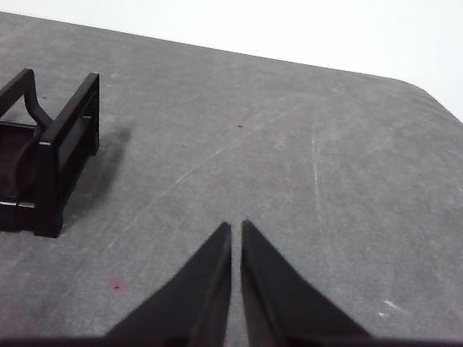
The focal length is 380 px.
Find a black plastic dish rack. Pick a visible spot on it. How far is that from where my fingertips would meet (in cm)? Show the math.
Where the fingertips would meet: pixel (237, 234), depth ≈ 12.3 cm
Black plastic dish rack: pixel (19, 169), depth ≈ 26.6 cm
Ahead = object depth − fingertip depth = 26.6 − 12.3 = 14.3 cm
Right of the fingertips ≈ -15.1 cm
Down from the fingertips ≈ -1.1 cm
Total distance = √(ahead² + right² + down²) = √(14.3² + (-15.1)² + (-1.1)²) = 20.8 cm
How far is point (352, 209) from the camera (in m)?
0.362
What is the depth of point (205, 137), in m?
0.426
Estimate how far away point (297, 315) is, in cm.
7.1
